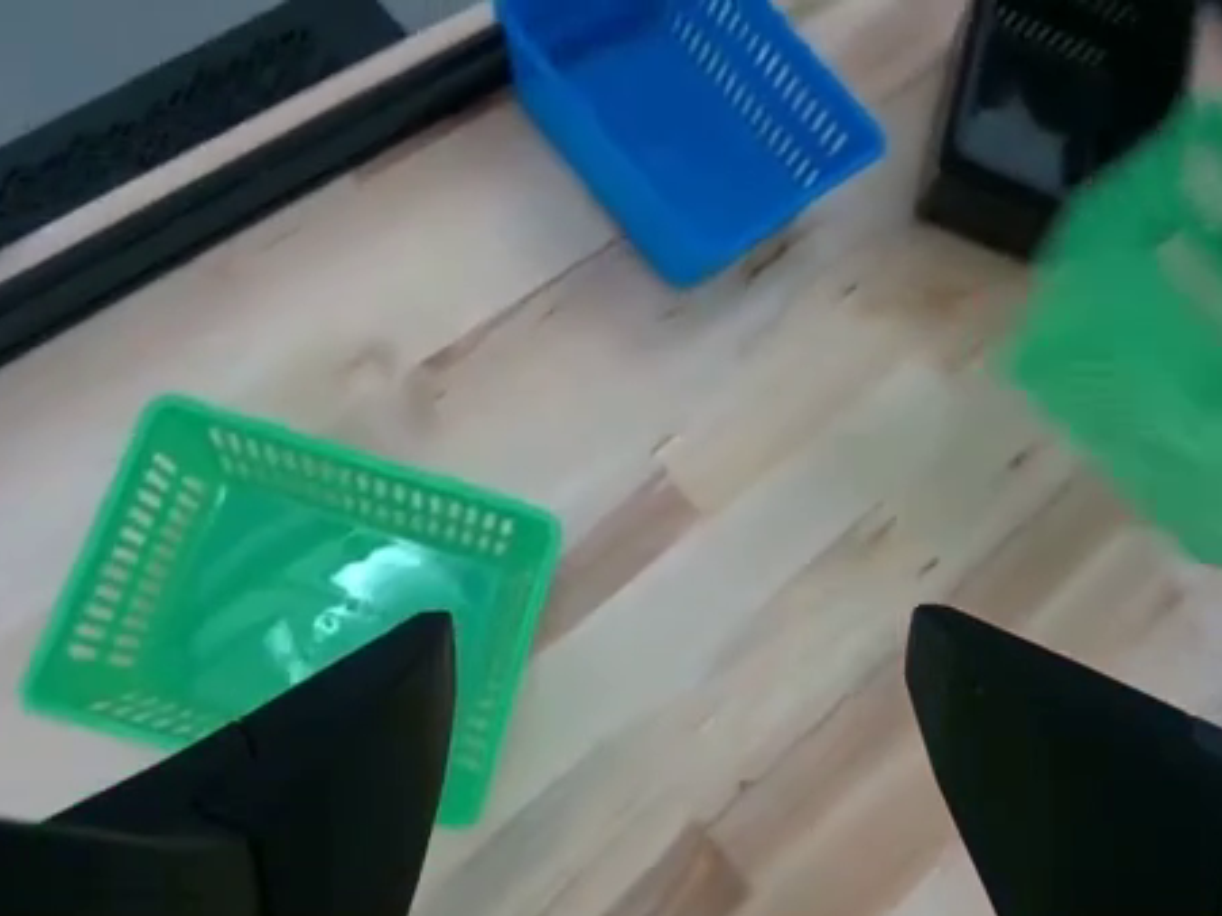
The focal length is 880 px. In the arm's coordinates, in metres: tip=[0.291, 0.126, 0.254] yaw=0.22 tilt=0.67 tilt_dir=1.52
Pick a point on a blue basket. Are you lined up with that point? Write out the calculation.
Blue basket: at (697, 117)
Going straight down, the gripper lands at: (507, 724)
Error right in the image ≈ 0.090 m
Error up in the image ≈ 0.301 m
Image right, in the arm's axes = (cos(yaw), sin(yaw)) = (cos(0.22), sin(0.22)) = (0.976, 0.218)
Image up, in the arm's axes = (-sin(yaw), cos(yaw)) = (-0.218, 0.976)
Move = error right × image right + error up × image up = 0.090 × (0.976, 0.218) + 0.301 × (-0.218, 0.976) = (0.022, 0.313) m
New position = tip + move = (0.291, 0.126) + (0.022, 0.313) = (0.313, 0.439) m
Length of the move = √(0.022² + 0.313²) = 0.314 m
Lined up (within 0.02 m)? 0.314 ≥ 0.02, so no
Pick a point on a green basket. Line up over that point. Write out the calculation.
Green basket: at (277, 543)
Going straight down, the gripper lands at: (507, 724)
Error right in the image ≈ -0.091 m
Error up in the image ≈ 0.073 m
Image right, in the arm's axes = (cos(yaw), sin(yaw)) = (cos(0.22), sin(0.22)) = (0.976, 0.218)
Image up, in the arm's axes = (-sin(yaw), cos(yaw)) = (-0.218, 0.976)
Move = error right × image right + error up × image up = -0.091 × (0.976, 0.218) + 0.073 × (-0.218, 0.976) = (-0.105, 0.051) m
New position = tip + move = (0.291, 0.126) + (-0.105, 0.051) = (0.186, 0.177) m
Length of the move = √((-0.105)² + 0.051²) = 0.117 m
Lined up to begin with (within 0.02 m)? 0.117 ≥ 0.02, so no
